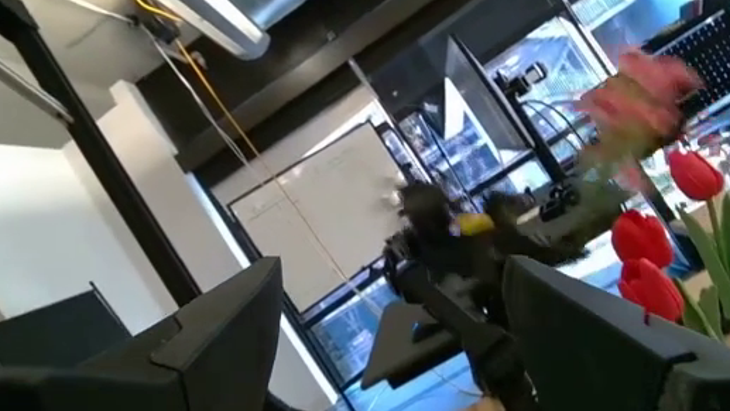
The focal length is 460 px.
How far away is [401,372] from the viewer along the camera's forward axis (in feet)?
3.704

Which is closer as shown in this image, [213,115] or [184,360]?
[184,360]

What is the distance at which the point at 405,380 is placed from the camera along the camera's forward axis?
1131mm

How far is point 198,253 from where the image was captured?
340.3 cm

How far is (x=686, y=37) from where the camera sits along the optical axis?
2013 mm

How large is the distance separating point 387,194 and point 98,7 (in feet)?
7.269

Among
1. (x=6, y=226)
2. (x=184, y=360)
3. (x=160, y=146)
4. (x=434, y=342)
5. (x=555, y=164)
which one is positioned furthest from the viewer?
(x=160, y=146)

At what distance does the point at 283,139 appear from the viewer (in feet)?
11.640

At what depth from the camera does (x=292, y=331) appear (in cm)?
339.5

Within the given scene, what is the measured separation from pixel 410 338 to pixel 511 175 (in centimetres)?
249.5

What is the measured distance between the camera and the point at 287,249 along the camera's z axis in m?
3.262

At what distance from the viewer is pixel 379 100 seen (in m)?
3.547

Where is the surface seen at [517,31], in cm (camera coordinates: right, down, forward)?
(116.2, -132.5, 349.3)

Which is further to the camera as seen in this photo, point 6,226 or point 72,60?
point 72,60

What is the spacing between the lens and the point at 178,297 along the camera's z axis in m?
0.737

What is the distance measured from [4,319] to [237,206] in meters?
1.468

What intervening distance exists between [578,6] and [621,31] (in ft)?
1.235

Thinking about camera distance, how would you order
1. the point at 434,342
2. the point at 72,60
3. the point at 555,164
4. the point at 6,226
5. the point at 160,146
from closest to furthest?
the point at 434,342, the point at 555,164, the point at 6,226, the point at 72,60, the point at 160,146

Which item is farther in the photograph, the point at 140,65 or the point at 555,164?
the point at 140,65

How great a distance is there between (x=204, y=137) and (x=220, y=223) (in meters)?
0.663

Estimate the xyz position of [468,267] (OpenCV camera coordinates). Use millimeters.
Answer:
(129, 78, 580)

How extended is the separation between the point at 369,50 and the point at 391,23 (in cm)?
25.9

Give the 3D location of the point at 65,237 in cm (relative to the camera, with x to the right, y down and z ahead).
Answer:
(-199.0, 21.6, 299.3)
